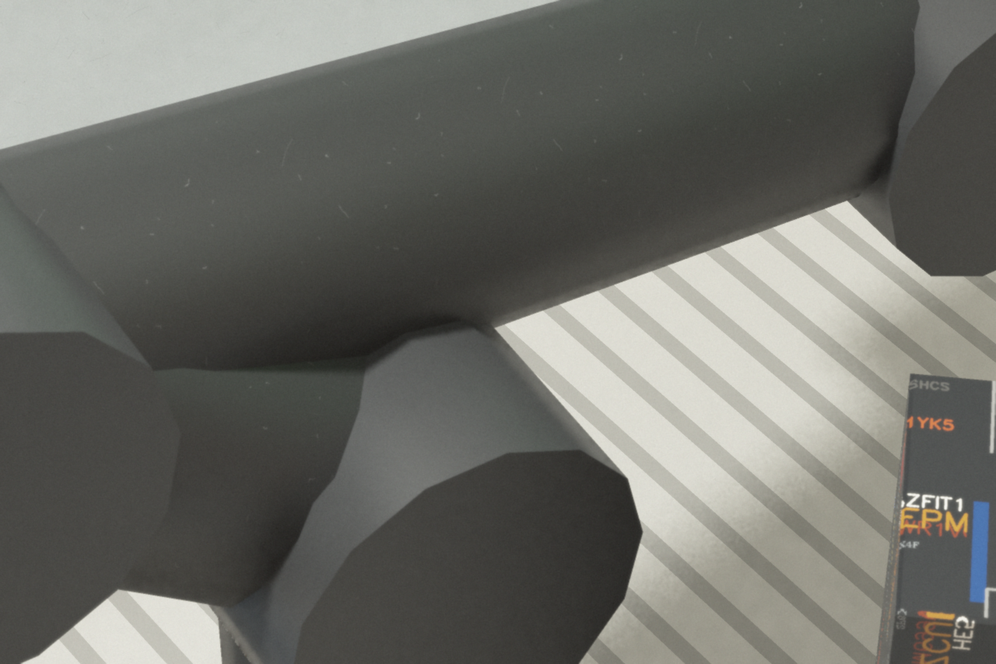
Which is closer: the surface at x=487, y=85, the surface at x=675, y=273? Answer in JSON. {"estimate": "surface at x=487, y=85"}
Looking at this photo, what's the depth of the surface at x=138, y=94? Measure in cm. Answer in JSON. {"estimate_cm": 214.0}
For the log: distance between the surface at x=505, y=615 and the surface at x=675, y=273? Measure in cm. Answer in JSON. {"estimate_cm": 35.1}
